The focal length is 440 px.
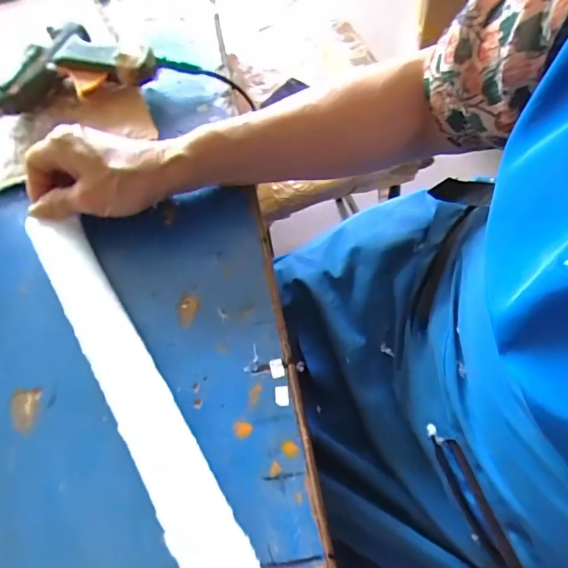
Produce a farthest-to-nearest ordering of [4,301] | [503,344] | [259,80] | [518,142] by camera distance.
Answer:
[259,80] > [4,301] > [518,142] > [503,344]

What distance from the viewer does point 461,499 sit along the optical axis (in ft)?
0.921

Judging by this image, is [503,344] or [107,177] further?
[107,177]

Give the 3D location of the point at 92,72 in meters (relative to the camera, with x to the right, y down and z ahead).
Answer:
(-0.171, -0.190, 0.403)

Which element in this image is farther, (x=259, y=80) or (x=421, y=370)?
(x=259, y=80)

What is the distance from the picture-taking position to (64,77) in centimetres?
40.9

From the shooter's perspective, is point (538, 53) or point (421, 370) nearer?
point (538, 53)

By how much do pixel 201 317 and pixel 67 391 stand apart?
0.099 meters

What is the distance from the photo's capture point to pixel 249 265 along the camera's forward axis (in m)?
0.331

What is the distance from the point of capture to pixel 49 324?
12.41 inches

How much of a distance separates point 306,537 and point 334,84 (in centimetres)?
71.8

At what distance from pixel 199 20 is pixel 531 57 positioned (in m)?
0.358

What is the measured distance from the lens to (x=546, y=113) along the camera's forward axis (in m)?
0.209

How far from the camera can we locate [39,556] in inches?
10.12

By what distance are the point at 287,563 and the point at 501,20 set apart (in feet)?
1.079

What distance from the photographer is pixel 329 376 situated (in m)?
0.364

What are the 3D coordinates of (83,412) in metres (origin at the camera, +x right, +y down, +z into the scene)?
(-0.130, 0.084, 0.291)

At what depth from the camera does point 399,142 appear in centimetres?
33.4

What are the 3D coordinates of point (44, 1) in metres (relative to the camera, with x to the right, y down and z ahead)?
(-0.252, -0.298, 0.475)

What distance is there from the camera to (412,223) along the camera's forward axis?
0.387 m

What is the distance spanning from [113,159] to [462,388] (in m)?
0.278

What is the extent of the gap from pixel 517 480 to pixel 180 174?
286mm

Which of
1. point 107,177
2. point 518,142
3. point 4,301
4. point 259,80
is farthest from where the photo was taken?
point 259,80
